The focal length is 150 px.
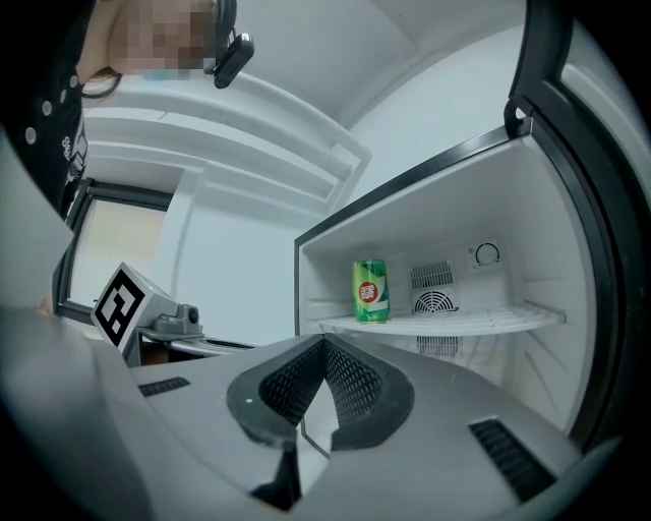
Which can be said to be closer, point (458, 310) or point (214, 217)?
point (458, 310)

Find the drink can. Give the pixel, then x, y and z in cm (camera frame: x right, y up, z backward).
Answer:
(370, 291), at (7.4, -5.1, -24.3)

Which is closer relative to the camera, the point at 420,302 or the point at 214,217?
the point at 420,302

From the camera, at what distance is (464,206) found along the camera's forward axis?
0.152 metres

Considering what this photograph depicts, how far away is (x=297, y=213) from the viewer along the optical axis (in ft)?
3.576

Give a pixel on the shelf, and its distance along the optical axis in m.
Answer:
[448, 324], 0.152 m

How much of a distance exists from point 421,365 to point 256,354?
0.087 meters

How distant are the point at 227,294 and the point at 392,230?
80.2 cm

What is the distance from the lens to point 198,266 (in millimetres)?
645

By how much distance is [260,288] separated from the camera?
0.811 metres

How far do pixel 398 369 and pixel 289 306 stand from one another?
883mm

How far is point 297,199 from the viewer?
111.9cm

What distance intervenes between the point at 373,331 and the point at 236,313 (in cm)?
75.3

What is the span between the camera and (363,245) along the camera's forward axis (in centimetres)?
29.3

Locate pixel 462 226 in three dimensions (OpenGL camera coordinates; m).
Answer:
(0.230, 0.057, -0.205)

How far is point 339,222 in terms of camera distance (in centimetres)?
23.1

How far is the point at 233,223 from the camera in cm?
80.7

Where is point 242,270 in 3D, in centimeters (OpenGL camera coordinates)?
(-45.4, -5.3, -77.7)

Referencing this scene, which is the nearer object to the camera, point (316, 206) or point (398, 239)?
point (398, 239)
